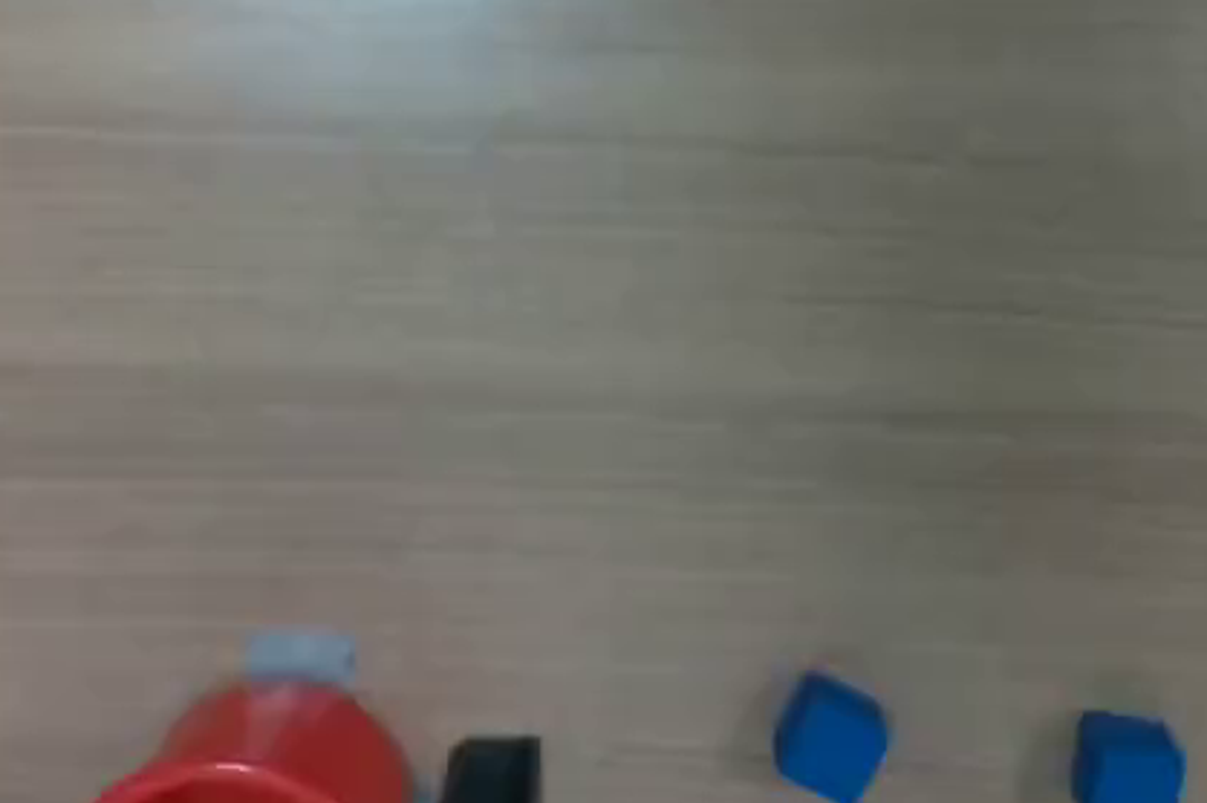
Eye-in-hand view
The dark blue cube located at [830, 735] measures 31 millimetres across.
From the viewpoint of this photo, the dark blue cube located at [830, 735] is 518 millimetres away.
